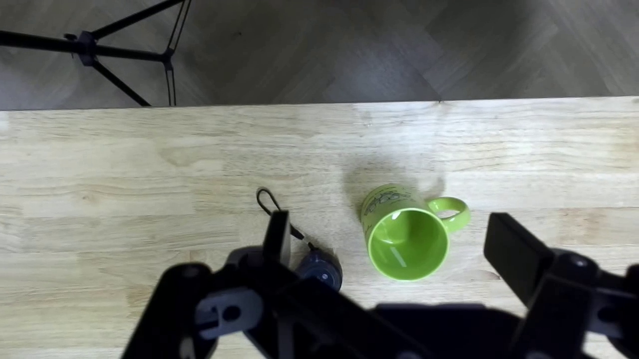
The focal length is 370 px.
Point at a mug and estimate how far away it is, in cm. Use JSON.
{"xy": [407, 232], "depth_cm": 47.4}
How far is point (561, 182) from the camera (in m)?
0.462
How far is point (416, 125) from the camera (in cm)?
44.6
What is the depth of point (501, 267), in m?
0.147
